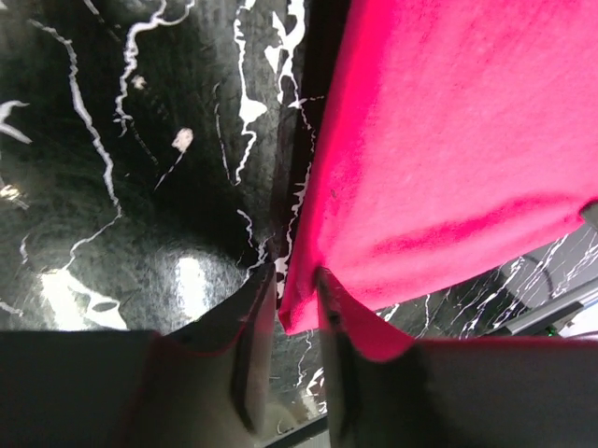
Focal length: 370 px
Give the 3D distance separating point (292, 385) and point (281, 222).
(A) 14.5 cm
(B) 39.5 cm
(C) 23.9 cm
A

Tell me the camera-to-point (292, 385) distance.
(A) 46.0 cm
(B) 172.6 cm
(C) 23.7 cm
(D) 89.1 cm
C

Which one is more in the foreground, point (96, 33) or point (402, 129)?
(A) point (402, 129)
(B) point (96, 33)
B

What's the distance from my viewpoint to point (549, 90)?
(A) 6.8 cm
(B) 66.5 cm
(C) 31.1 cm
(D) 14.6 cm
D

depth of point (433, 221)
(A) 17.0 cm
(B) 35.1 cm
A

